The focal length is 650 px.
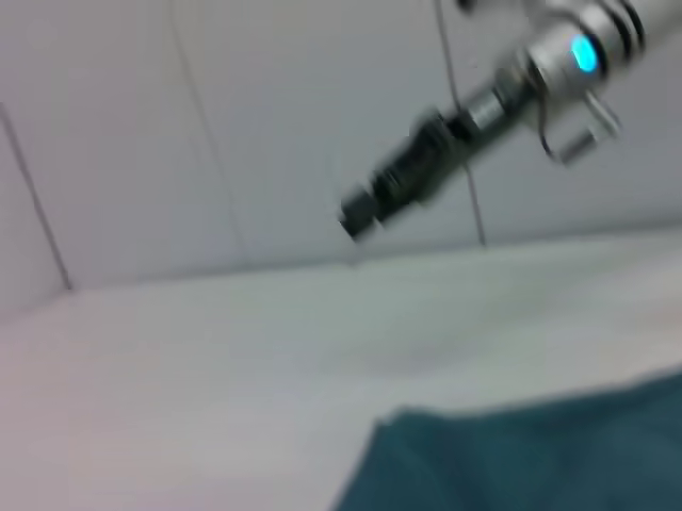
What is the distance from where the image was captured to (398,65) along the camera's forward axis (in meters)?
0.83

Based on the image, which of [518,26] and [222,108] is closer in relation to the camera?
[518,26]

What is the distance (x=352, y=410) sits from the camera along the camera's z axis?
51.0cm

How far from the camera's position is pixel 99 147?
1079 millimetres

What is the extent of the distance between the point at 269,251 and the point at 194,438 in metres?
0.51

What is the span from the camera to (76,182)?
3.697ft

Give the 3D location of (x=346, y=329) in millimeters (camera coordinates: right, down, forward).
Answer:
(14, 73, 674)

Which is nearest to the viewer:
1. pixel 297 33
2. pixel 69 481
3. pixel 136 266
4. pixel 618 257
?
pixel 69 481

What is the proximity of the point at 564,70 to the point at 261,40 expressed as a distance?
535 millimetres

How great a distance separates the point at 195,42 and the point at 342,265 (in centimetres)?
38.4

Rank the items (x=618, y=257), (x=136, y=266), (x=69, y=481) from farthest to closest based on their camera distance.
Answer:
(x=136, y=266) > (x=618, y=257) > (x=69, y=481)

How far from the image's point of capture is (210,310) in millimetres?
856

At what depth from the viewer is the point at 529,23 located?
0.76 metres

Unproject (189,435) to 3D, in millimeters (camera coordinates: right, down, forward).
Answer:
(-119, 146, 537)

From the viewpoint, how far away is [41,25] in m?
1.03

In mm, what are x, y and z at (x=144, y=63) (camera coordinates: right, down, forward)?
(-285, -296, 983)

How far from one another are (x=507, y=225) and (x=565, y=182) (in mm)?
89

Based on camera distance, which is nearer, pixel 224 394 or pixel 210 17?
pixel 224 394

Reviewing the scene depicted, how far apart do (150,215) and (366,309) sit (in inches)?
20.55

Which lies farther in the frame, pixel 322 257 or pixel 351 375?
pixel 322 257

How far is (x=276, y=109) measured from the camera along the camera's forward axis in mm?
925

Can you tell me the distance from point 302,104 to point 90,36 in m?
0.36

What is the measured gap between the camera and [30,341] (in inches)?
36.34
